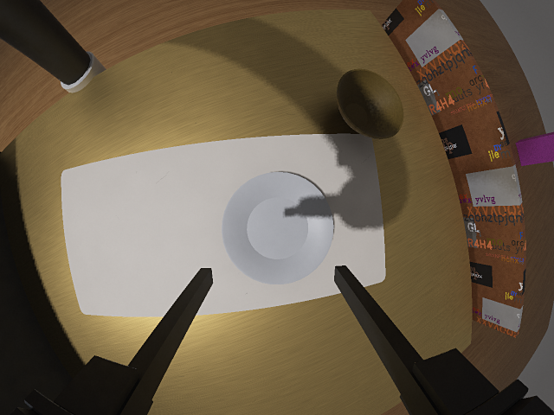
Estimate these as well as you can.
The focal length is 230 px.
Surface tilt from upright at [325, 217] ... 69 deg
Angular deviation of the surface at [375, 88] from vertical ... 31 deg
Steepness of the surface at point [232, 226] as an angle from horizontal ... 21 deg
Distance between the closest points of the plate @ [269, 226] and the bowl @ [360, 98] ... 10.4 cm
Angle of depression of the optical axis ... 81 deg
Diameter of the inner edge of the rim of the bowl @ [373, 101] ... 11.8 cm
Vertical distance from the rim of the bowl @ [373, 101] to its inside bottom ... 5.8 cm
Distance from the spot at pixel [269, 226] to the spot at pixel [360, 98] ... 27.4 cm
